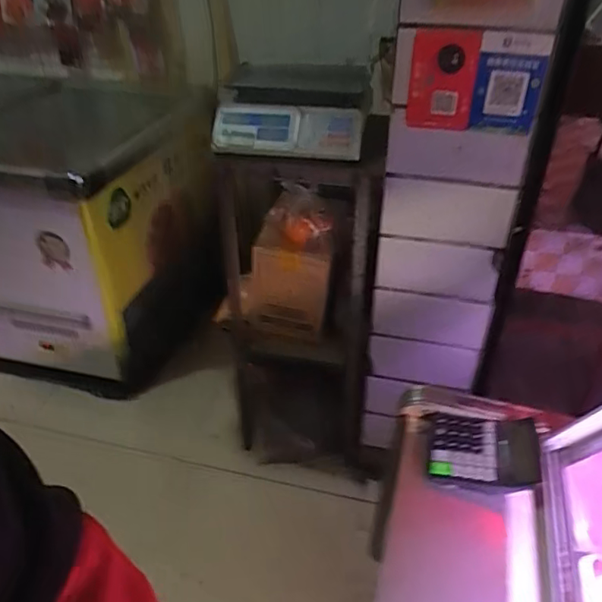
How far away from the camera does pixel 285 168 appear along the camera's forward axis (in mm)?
1242

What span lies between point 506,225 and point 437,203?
15.4 cm

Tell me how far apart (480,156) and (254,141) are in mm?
474

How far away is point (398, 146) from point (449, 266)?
1.006 ft

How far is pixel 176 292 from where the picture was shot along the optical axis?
1635 mm

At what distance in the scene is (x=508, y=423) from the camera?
2.630ft

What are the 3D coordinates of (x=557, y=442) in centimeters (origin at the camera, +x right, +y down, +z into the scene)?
(36.5, 20.2, 77.9)

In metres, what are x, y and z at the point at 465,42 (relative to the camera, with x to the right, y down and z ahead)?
(0.300, -0.470, 0.997)

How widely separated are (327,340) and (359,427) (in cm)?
32.0

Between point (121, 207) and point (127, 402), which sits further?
point (127, 402)

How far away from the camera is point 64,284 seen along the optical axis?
66.31 inches

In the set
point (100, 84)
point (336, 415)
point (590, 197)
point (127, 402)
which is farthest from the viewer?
point (100, 84)

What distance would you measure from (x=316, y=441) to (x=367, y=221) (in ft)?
2.475

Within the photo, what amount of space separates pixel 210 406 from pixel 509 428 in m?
1.220

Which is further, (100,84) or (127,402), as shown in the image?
(100,84)

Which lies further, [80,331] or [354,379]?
[80,331]

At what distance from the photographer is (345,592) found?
1421mm

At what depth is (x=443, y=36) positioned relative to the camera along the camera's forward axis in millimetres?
988

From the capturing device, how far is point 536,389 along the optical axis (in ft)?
5.416

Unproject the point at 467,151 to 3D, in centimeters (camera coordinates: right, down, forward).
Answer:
(33.2, -29.8, 109.2)

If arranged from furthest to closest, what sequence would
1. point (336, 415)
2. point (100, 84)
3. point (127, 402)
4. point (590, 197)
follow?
point (100, 84), point (127, 402), point (336, 415), point (590, 197)

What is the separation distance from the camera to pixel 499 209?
1147 mm

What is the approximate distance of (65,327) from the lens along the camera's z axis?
70.78 inches
